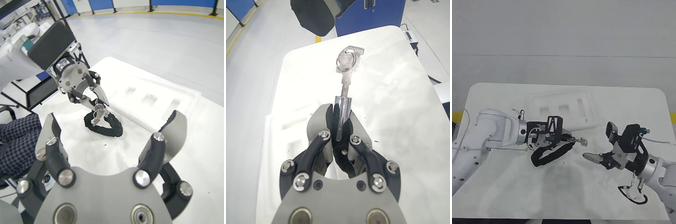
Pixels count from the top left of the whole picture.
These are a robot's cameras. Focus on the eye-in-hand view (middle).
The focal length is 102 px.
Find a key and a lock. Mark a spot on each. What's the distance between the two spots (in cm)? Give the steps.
Key: at (348, 61), depth ~ 10.1 cm
Lock: at (344, 106), depth ~ 10.5 cm
Gap across the image ~ 4.5 cm
Depth gap = 10.5 - 10.1 = 0.4 cm
Distance = sqrt(gap across the image**2 + depth gap**2) = sqrt(4.5**2 + 0.4**2) = 4.5 cm
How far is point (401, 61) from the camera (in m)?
0.37
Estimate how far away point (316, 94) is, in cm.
40.1
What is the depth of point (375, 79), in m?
0.37
